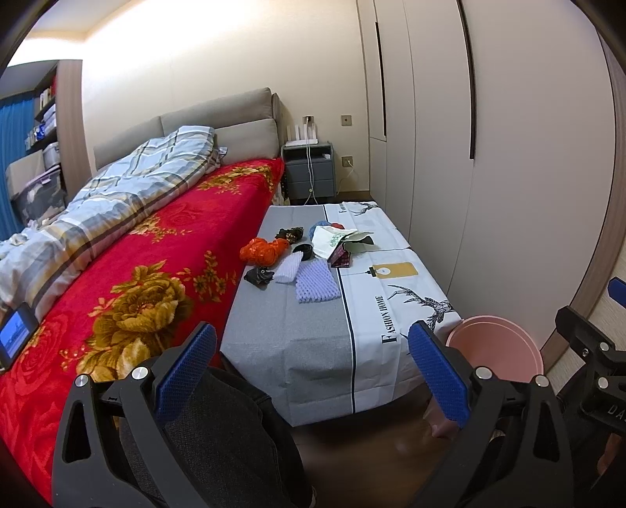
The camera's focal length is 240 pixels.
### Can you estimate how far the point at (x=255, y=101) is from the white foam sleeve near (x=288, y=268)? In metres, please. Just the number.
1.368

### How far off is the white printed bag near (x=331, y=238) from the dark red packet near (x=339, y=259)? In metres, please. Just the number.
0.062

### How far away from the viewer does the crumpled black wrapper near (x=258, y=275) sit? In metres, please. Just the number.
0.576

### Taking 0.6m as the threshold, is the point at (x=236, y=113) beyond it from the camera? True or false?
true

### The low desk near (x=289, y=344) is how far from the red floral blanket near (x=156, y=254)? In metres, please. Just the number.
0.348

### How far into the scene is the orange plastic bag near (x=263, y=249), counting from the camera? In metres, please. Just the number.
0.605

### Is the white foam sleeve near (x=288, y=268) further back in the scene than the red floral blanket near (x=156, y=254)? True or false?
true

